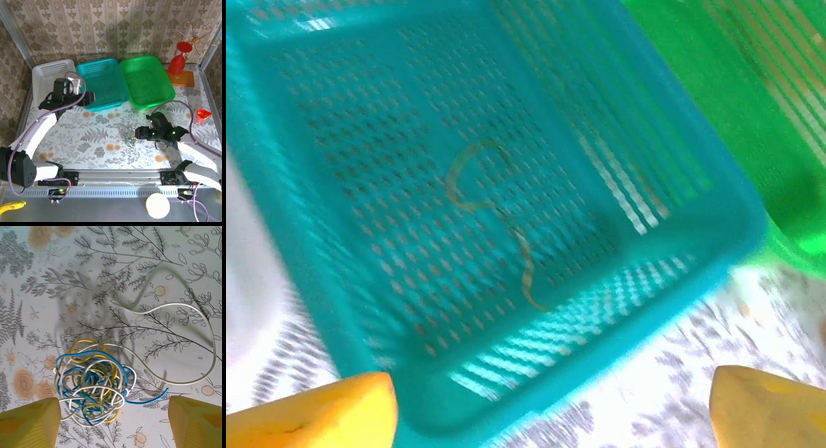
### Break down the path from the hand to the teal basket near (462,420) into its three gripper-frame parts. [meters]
0.036 m left / 0.076 m down / 0.057 m forward

